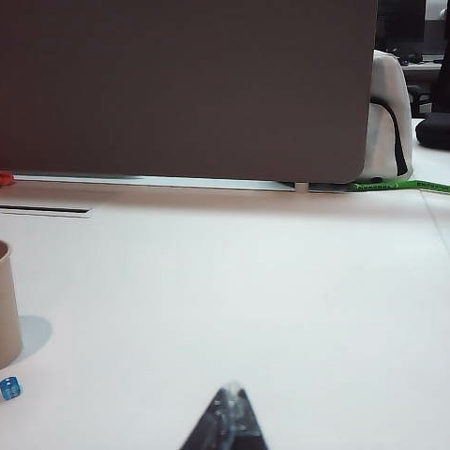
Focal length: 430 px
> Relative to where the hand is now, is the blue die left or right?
left
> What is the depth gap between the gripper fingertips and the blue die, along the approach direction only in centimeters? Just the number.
14.1
